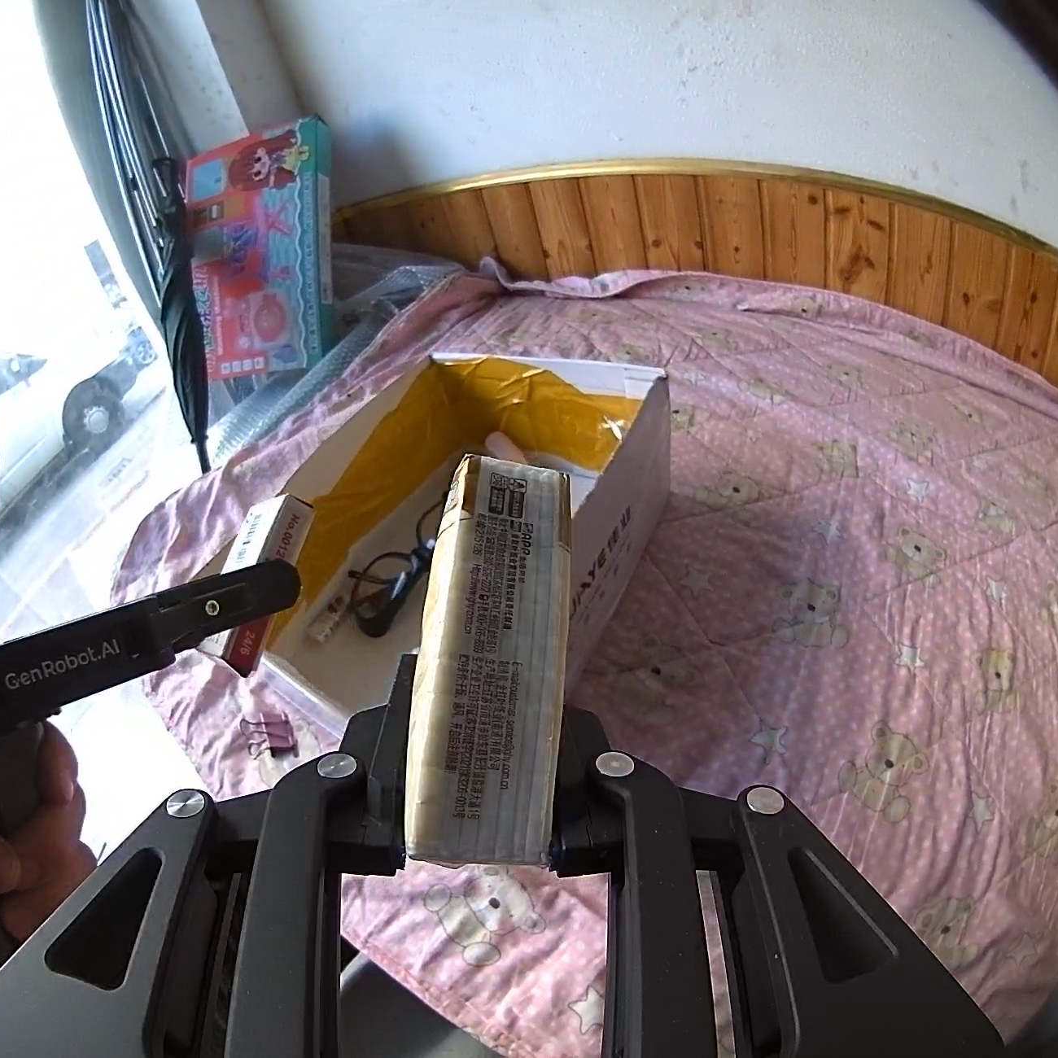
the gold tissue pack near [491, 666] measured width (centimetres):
2.4
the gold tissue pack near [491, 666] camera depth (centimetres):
7.8
